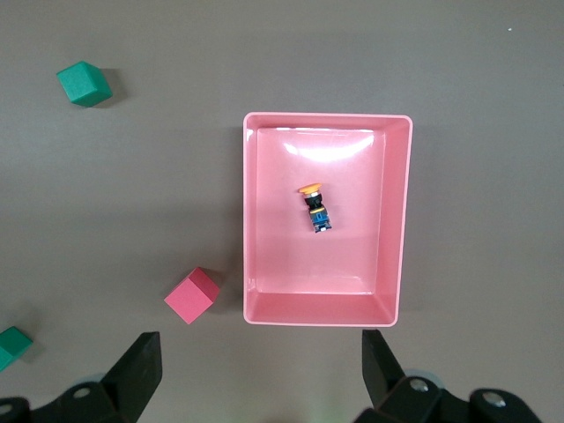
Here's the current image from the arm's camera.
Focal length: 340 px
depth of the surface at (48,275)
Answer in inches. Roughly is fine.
Roughly 25 in.
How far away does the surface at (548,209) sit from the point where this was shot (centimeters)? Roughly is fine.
Roughly 59 cm.
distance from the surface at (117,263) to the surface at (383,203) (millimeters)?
Roughly 491 mm.
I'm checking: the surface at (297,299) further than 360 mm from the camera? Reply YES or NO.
YES.
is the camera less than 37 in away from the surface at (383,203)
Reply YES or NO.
YES.
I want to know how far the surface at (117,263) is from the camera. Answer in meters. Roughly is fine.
Roughly 0.63 m.
